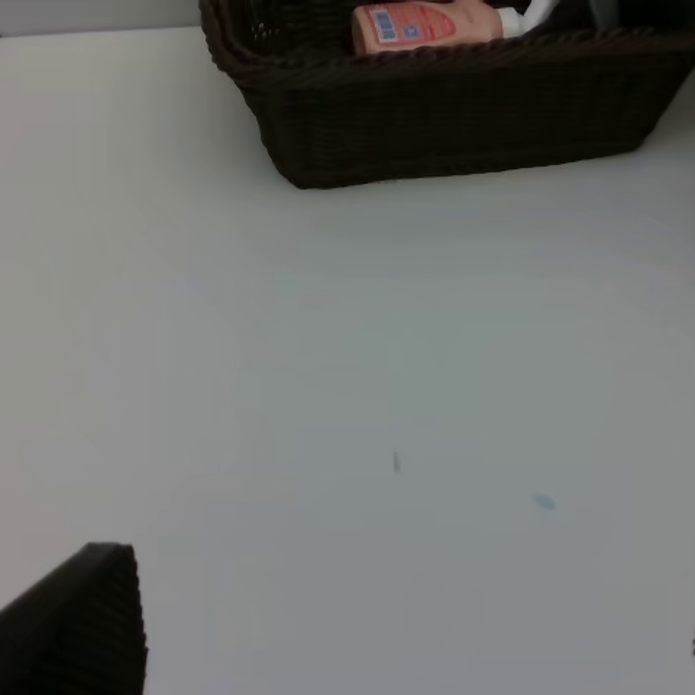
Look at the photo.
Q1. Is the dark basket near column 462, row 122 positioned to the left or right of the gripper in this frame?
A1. right

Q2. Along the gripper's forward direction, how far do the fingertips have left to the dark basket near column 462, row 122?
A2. roughly 42.2 centimetres

